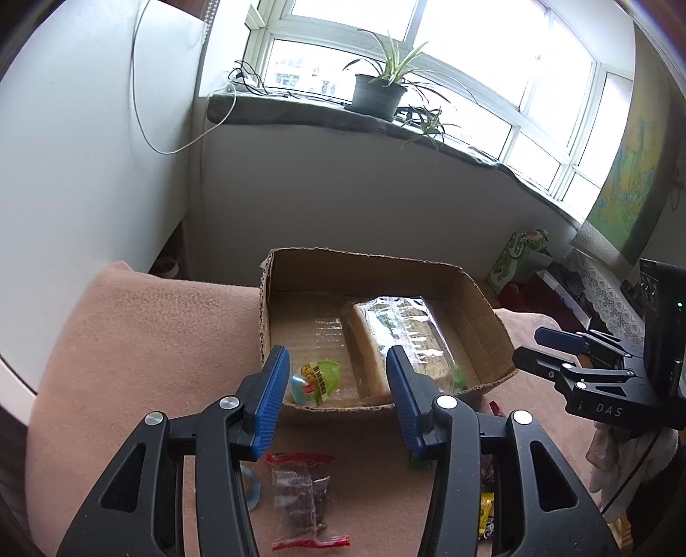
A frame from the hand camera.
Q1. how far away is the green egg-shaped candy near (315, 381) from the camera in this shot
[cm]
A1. 20.2 cm.

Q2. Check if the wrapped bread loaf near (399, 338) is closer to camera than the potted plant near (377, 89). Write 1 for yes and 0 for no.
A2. 1

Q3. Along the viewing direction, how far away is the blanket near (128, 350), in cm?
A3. 19.6 cm or so.

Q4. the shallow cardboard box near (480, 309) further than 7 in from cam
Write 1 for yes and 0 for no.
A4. 1

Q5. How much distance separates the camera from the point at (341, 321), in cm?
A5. Roughly 29.3 cm from the viewpoint.

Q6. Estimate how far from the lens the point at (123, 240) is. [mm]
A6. The camera is 322 mm from the point at (123, 240).

